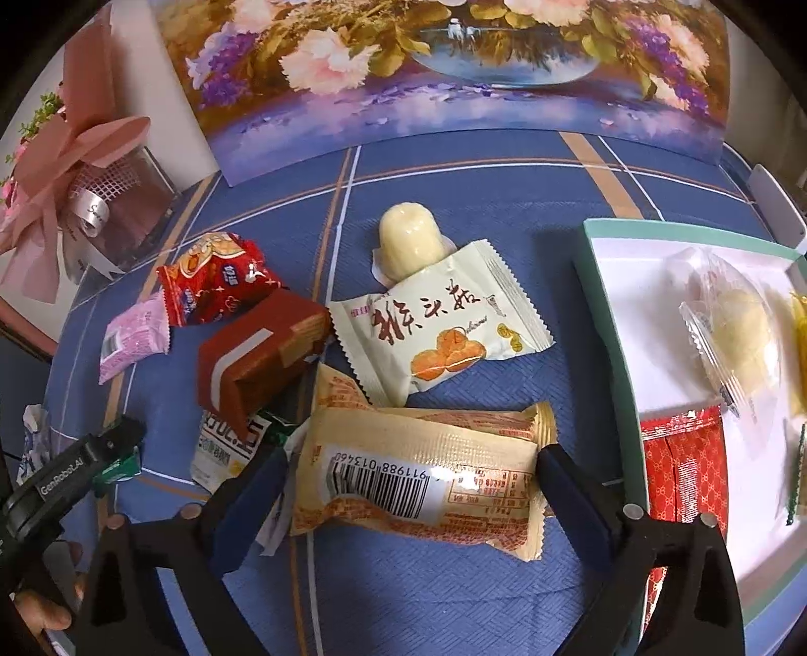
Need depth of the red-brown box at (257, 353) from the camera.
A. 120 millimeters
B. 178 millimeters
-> A. 120 millimeters
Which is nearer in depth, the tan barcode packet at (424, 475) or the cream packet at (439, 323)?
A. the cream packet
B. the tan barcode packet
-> B. the tan barcode packet
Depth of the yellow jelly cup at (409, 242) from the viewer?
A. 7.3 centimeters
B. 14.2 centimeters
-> B. 14.2 centimeters
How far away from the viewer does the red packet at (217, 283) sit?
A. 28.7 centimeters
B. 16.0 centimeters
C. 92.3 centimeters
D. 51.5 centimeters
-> B. 16.0 centimeters
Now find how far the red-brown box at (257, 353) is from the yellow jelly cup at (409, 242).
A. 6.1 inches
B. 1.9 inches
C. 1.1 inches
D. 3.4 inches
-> D. 3.4 inches
